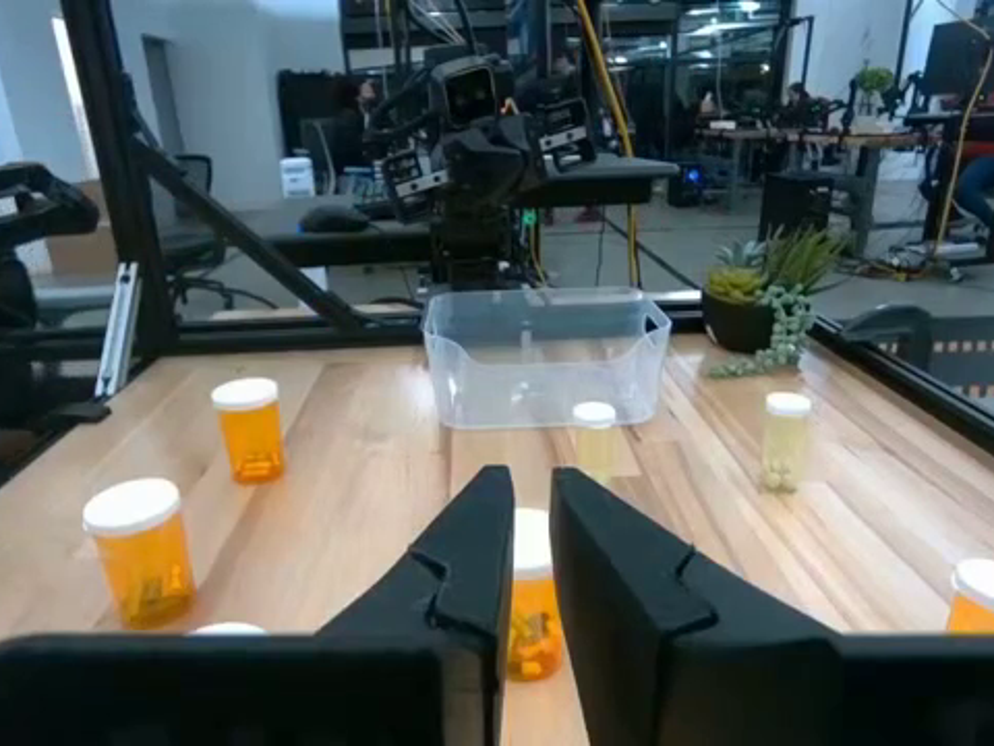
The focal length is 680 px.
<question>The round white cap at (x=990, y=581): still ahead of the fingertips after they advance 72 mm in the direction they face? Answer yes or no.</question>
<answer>yes</answer>
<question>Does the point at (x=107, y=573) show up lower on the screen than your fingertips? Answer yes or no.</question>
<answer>Yes</answer>
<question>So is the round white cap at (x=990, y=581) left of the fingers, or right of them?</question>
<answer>Right!</answer>
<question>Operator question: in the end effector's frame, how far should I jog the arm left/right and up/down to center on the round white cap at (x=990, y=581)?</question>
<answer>192 mm right, then 110 mm down</answer>
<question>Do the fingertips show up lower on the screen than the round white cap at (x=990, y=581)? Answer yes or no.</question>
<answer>No</answer>
